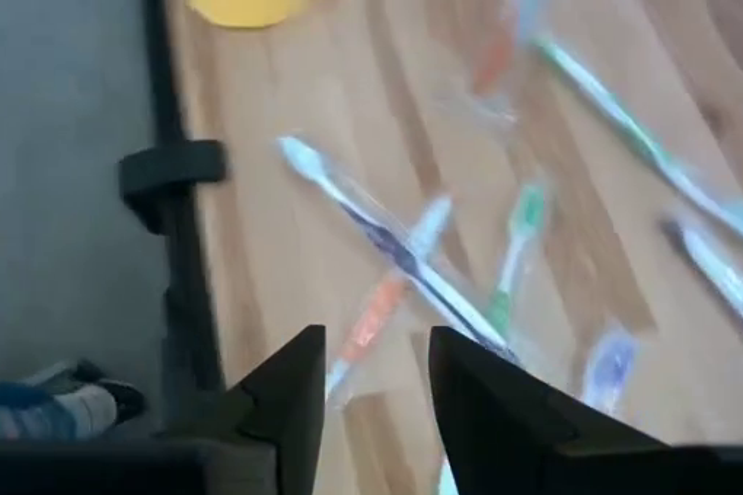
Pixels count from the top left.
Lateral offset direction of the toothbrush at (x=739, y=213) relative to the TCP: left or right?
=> Right.
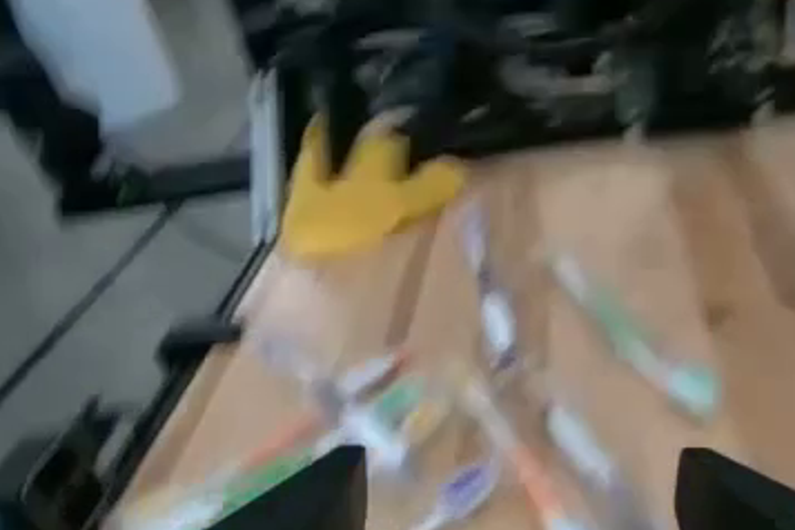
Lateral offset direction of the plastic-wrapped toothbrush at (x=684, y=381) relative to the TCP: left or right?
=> Right.
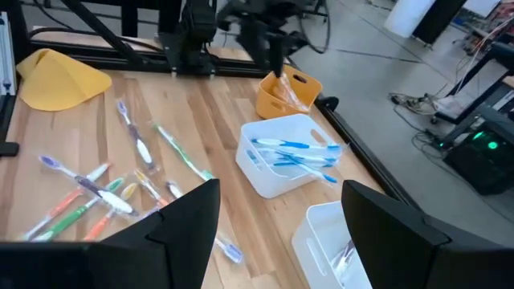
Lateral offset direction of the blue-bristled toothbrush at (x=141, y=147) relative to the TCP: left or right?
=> Left.
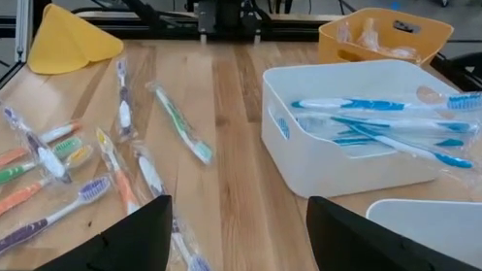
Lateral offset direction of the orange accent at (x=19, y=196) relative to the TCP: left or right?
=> Left.
